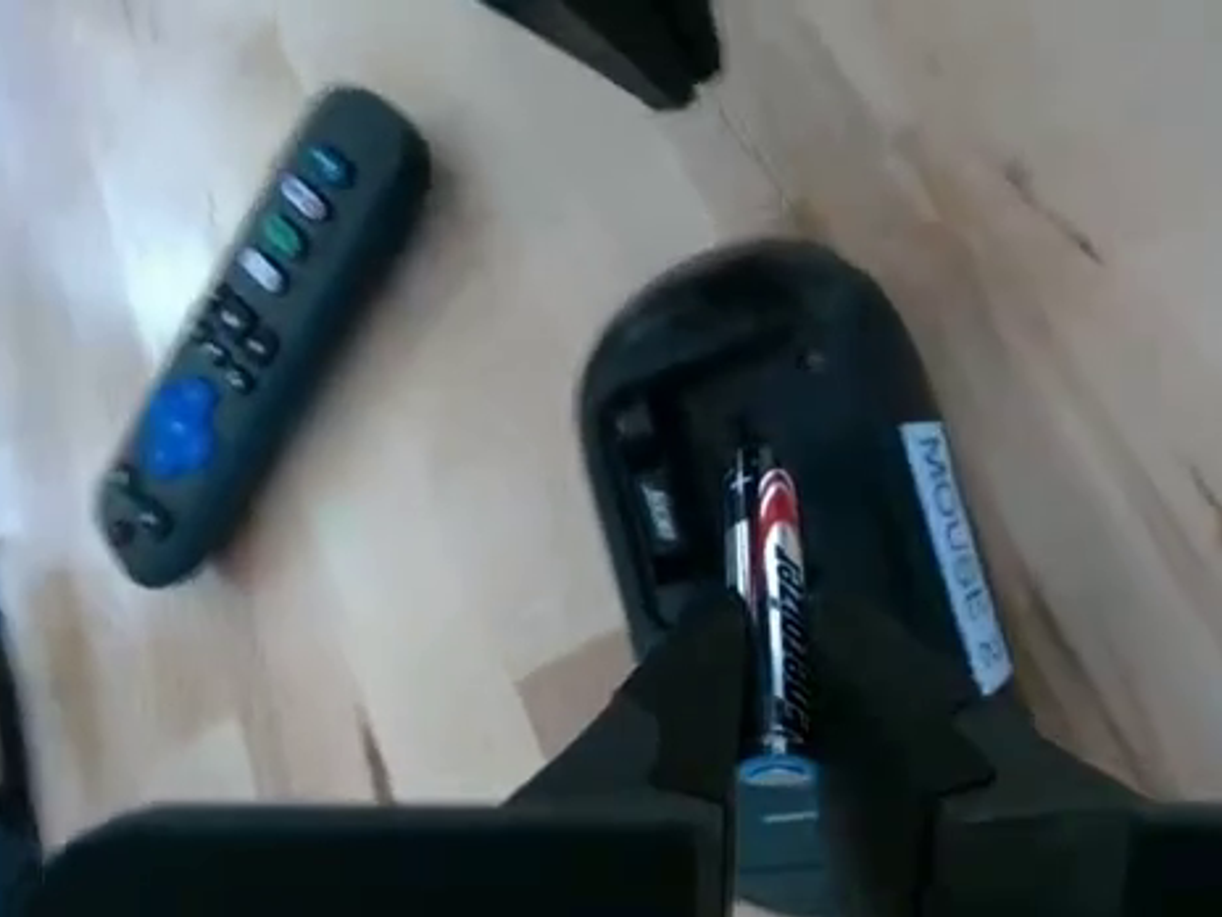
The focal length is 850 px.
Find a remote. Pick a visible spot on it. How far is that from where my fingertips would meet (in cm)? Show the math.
Where the fingertips would meet: pixel (775, 619), depth ≈ 10.9 cm
Remote: pixel (325, 227), depth ≈ 19.7 cm
Forward = object depth - fingertip depth = 19.7 - 10.9 = 8.8 cm
Right of the fingertips ≈ -9.6 cm
Down from the fingertips ≈ -7.6 cm
Straight-line distance = sqrt(forward^2 + right^2 + down^2) = sqrt(8.8^2 + (-9.6)^2 + (-7.6)^2) = 15.1 cm
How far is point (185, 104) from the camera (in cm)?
25.0
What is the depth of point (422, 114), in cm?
21.0
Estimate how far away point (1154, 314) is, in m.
0.138
